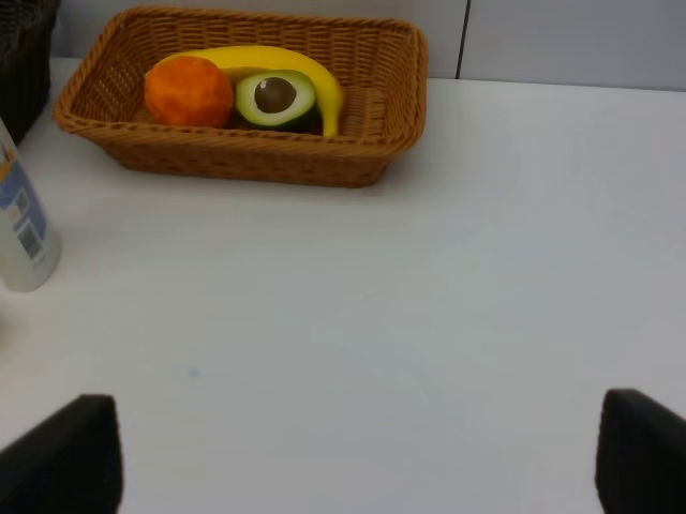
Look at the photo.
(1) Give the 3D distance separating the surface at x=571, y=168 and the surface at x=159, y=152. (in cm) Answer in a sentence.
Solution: The direct distance between the surface at x=571, y=168 and the surface at x=159, y=152 works out to 35.9 cm.
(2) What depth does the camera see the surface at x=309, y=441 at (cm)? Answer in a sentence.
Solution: The surface at x=309, y=441 appears at a camera distance of 40.1 cm.
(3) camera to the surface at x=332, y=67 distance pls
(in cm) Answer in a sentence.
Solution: Looking through the camera, the surface at x=332, y=67 is about 64.6 cm away.
